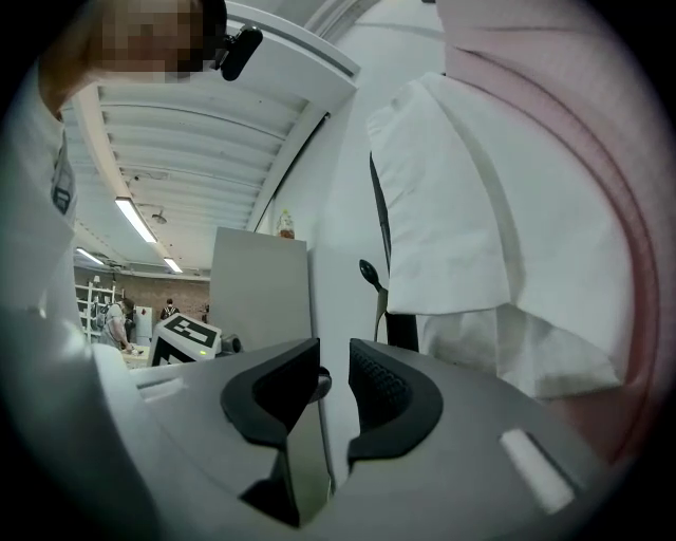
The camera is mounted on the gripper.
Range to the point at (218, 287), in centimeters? I'd say 45.7 cm.
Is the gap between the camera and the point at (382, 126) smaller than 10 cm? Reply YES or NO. NO.
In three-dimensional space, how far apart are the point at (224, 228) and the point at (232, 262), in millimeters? Somewhere around 137 mm.
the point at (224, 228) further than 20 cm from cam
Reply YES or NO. YES.
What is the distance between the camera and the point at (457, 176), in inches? About 3.2 in from the camera.
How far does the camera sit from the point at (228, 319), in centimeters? It's 45.4 cm away.
